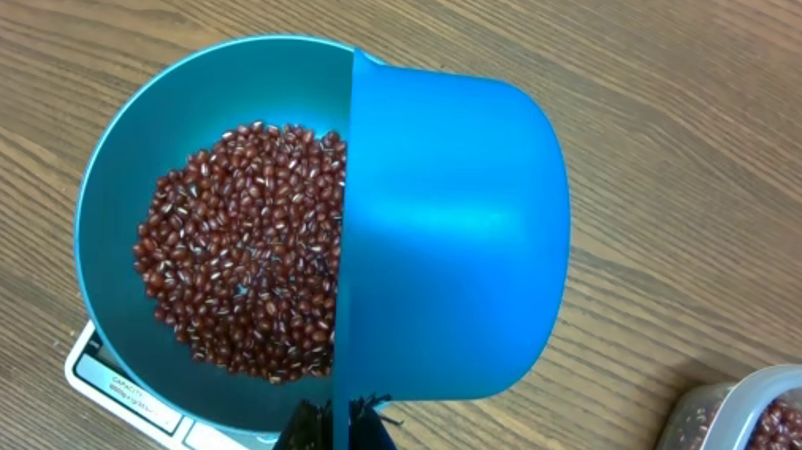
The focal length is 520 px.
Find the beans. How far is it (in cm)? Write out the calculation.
Location: (241, 254)
Edge pixels: (228, 371), (244, 126)
Apparent size = √((244 - 228)² + (371 - 126)²) = 246 px
True size ≈ 12.3 cm
Distance from the camera = focal length · true size / apparent size = 520 · 12.3 / 246 = 26.0 cm
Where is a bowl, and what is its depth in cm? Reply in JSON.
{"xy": [138, 167], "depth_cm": 23.6}
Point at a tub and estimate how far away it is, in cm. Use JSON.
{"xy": [763, 446], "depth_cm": 25.8}
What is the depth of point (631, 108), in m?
0.334
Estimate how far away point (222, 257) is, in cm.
25.7
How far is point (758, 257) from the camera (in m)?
0.324
